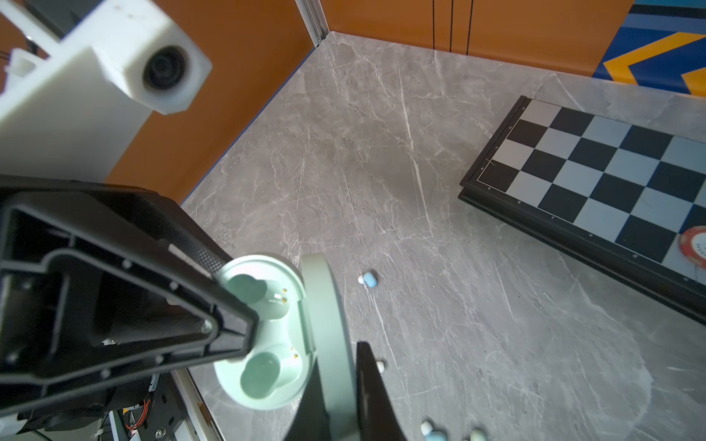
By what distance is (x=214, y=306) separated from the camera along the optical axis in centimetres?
9.0

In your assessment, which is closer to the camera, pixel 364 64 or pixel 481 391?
pixel 481 391

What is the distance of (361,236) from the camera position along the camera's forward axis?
1.278 ft

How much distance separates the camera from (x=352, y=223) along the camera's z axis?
1.325 feet

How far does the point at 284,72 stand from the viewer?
0.68 metres

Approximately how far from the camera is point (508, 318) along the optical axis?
286 millimetres

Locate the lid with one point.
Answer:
(328, 335)

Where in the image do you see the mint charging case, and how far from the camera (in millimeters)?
(267, 344), 94 millimeters

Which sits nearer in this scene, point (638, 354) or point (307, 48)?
point (638, 354)

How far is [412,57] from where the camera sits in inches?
20.27

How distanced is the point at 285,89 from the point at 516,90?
1.609 feet

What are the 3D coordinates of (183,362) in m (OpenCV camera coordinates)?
(-0.058, 0.050, 0.089)

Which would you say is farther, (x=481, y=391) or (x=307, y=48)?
(x=307, y=48)

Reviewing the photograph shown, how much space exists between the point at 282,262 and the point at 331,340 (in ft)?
0.12

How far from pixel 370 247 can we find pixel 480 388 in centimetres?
20.1

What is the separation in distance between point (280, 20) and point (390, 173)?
0.50m

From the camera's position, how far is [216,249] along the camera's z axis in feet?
0.38

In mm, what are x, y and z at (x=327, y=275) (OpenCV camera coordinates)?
(-5, 17, 73)

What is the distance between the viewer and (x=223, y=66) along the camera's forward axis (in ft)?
1.85
